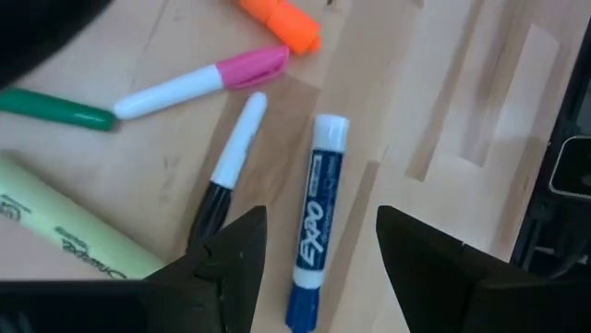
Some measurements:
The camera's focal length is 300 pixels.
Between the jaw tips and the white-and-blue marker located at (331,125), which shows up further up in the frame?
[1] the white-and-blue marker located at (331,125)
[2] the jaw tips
[1] the white-and-blue marker located at (331,125)
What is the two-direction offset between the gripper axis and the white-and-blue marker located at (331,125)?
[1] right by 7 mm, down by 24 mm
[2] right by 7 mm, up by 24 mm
[2] right by 7 mm, up by 24 mm
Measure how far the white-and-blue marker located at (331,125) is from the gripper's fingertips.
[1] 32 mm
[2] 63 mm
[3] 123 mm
[2] 63 mm
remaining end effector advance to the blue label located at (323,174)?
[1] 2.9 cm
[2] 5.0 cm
[2] 5.0 cm
